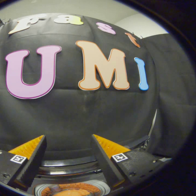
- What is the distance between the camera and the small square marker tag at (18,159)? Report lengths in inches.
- ~1.4 in
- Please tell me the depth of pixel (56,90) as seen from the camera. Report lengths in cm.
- ~36.2 cm
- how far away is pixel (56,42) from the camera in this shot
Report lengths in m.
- ~0.362 m
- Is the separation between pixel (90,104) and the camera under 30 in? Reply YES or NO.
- YES
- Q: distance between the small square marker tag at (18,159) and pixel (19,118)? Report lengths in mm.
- ~377 mm
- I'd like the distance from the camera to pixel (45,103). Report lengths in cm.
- ~34.0 cm
